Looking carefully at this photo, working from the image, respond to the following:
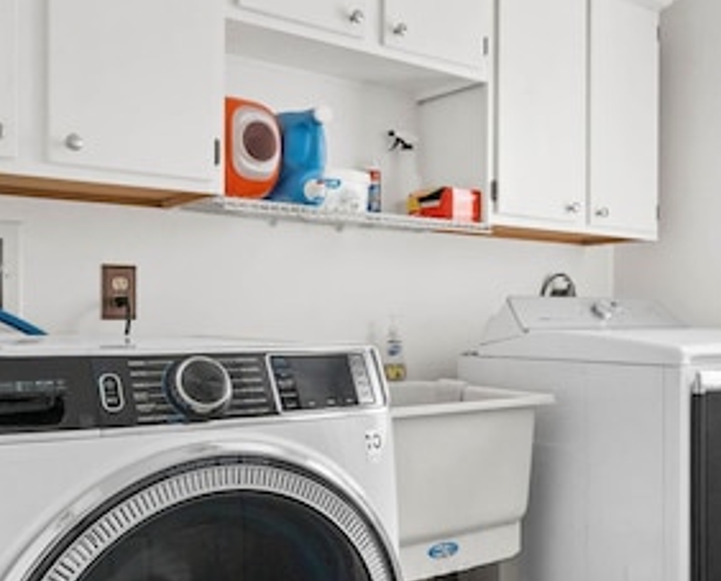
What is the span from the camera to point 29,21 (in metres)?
1.91

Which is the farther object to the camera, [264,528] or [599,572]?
[599,572]

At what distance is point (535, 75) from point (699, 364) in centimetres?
109

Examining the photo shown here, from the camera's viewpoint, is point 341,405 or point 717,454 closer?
point 341,405

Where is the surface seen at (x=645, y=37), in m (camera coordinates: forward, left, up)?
(2.94, -0.96, 0.85)

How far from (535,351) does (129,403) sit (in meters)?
1.33

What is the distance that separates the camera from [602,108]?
2.80 m

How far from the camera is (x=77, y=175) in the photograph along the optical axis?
1946mm

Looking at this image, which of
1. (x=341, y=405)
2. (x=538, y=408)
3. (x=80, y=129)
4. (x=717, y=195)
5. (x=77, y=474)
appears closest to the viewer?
(x=77, y=474)

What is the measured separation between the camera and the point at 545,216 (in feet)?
8.69

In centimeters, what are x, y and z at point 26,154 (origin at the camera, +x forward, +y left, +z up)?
(190, 62, 25)

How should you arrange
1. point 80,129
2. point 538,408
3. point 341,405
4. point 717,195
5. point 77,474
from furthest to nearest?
point 717,195 → point 538,408 → point 80,129 → point 341,405 → point 77,474

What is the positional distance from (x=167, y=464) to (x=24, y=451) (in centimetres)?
18

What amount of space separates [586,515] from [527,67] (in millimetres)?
1307

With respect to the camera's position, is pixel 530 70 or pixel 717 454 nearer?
pixel 717 454

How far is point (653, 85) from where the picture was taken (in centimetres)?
295

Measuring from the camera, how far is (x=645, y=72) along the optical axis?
293 centimetres

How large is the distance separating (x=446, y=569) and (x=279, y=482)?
76 centimetres

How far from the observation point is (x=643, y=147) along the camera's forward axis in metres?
2.91

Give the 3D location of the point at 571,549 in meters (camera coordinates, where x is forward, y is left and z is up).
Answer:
(2.20, -0.54, -0.66)

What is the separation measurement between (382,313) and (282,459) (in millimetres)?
1377

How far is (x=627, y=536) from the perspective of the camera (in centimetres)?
203

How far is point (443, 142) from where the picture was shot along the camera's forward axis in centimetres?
274
